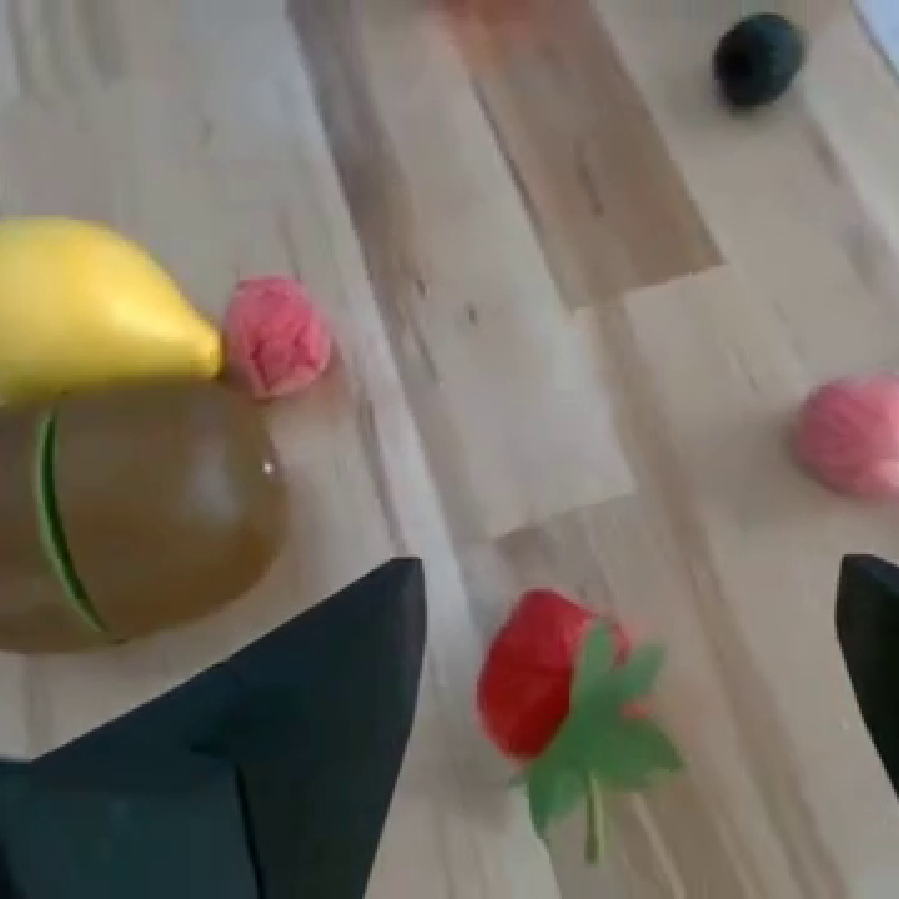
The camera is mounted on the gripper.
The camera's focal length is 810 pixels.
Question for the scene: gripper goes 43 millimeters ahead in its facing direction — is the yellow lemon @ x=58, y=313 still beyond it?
Yep.

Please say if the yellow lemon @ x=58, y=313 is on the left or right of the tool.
Left.

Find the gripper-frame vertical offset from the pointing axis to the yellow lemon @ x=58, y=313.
26 millimeters up.

